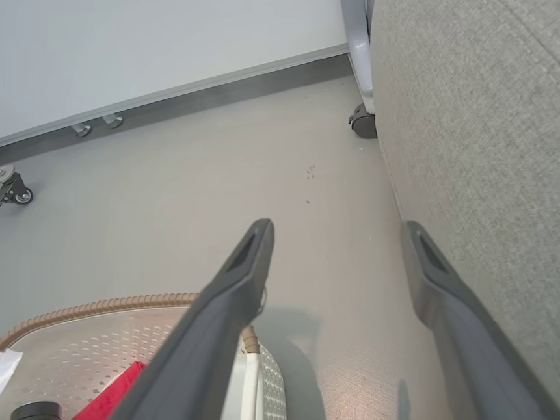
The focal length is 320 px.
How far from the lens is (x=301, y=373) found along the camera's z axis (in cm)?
37.9

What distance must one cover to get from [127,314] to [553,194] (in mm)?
368

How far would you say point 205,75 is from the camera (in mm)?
662

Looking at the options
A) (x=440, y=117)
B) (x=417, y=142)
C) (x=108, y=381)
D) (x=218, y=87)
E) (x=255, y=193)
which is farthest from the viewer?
(x=218, y=87)

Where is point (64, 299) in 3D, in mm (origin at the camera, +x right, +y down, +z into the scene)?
(-349, 146, 566)

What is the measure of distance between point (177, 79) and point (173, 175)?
0.199 meters

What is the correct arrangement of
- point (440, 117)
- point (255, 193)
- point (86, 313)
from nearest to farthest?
point (440, 117) < point (86, 313) < point (255, 193)

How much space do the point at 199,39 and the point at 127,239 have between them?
38.4 centimetres

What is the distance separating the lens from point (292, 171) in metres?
0.559

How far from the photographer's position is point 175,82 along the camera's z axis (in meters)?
0.675

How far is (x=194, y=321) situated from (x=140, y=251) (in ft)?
1.775

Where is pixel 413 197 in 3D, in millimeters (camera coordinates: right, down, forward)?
(98, -9, 223)

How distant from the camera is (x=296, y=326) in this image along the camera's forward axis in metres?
0.411

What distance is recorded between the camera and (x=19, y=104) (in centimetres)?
71.5

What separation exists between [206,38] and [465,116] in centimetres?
58.0

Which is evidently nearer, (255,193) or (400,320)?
(400,320)

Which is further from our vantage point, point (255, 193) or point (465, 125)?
point (255, 193)

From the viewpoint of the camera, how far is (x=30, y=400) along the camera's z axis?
0.359 metres

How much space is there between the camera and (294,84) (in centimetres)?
69.7

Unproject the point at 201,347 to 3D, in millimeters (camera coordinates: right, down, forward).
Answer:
(-16, 28, 68)

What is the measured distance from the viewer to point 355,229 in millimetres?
457

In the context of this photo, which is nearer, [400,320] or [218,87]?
[400,320]

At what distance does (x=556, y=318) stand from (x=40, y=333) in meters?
0.429
